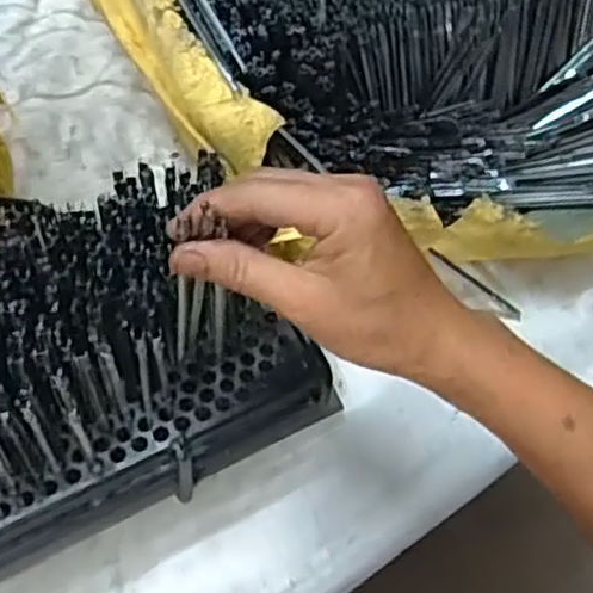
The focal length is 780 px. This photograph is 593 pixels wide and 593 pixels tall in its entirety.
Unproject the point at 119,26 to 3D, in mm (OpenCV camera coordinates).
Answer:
(-135, -207, 576)

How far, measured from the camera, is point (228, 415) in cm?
42.4

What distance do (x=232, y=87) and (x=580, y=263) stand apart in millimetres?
276

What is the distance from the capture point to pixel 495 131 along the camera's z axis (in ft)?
1.778

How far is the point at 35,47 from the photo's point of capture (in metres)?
0.652

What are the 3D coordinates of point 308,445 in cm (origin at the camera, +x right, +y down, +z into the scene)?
(0.7, 9.0, 50.0)

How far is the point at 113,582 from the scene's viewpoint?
0.457m

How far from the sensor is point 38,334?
359 mm

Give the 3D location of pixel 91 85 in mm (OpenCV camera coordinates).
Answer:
(-172, -178, 635)

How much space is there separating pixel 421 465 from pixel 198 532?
0.146 meters

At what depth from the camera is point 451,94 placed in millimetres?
573

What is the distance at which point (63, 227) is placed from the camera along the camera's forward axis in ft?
1.278

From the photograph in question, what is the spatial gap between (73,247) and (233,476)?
0.181m

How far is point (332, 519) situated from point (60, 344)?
208 millimetres

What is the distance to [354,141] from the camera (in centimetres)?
51.0

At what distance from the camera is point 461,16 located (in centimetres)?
53.4

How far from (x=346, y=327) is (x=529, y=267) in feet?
0.916
